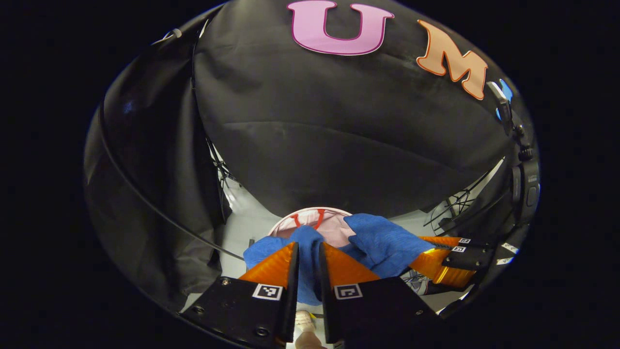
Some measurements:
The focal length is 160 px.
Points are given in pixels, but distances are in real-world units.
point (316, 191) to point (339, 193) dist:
0.103 metres
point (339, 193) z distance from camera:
0.667 metres
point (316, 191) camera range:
0.678 metres
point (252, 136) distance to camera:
0.520 metres
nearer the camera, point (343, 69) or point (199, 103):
point (343, 69)
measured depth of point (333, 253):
0.124 metres
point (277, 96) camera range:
0.409 metres
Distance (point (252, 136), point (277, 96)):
0.194 metres
